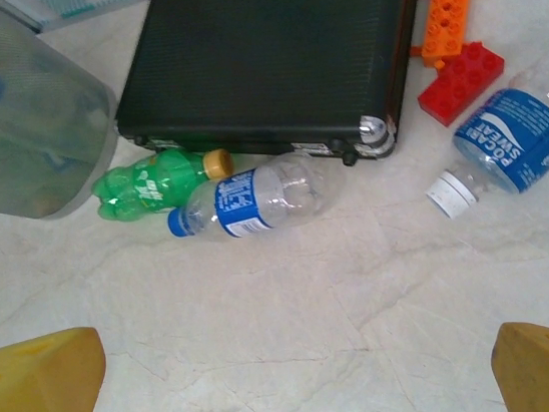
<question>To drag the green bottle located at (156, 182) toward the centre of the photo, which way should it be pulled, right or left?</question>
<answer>Right.</answer>
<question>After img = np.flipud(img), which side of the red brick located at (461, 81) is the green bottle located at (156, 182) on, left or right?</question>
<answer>Left.</answer>
